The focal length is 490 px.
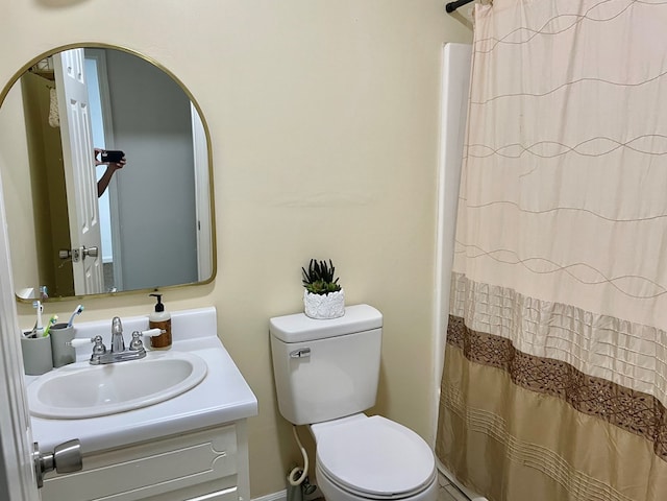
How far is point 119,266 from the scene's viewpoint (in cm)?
158

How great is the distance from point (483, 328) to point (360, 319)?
1.59ft

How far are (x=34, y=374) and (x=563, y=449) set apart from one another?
5.32 feet

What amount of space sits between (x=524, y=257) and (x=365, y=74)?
88 cm

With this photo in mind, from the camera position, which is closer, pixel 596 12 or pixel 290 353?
pixel 596 12

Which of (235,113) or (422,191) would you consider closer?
(235,113)

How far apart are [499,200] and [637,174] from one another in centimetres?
51

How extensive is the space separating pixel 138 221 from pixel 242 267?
15.0 inches

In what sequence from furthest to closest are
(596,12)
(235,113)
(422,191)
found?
(422,191)
(235,113)
(596,12)

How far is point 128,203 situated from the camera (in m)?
1.57

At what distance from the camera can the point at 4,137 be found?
1.39 meters

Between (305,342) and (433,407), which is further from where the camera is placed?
(433,407)

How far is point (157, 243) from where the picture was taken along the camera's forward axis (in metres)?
1.62

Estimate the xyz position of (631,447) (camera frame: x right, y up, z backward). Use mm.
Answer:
(837, -552, -1388)

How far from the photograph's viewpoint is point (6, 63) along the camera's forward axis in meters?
1.38

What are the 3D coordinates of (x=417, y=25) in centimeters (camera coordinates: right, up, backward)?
(32, 86, -189)

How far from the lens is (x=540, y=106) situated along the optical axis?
5.26 feet

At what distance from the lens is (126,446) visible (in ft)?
3.72

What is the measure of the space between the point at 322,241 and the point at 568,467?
1117 millimetres

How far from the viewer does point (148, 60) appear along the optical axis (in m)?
1.52

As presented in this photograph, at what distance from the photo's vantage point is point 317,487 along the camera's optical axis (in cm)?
201

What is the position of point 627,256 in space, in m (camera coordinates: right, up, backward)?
(0.81, -0.02, -1.36)

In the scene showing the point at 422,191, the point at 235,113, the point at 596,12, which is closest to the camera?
the point at 596,12
